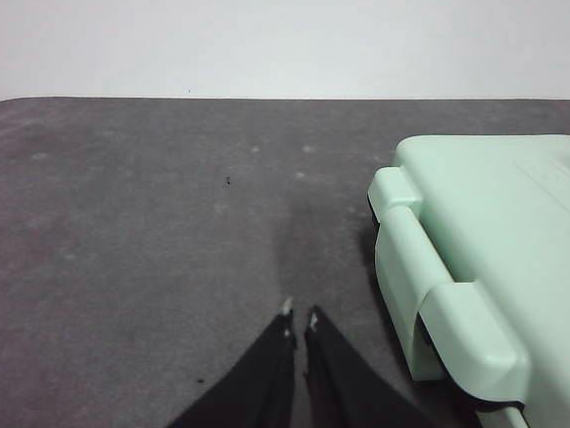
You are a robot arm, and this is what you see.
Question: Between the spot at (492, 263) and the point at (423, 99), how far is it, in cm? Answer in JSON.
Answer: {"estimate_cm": 57.2}

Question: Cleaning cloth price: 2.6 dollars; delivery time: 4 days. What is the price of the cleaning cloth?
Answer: 2.6 dollars

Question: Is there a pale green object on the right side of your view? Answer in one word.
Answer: Yes

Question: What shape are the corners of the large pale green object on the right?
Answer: Its corners are rounded.

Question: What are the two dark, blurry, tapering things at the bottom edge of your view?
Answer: They look like the fingers of your own gripper.

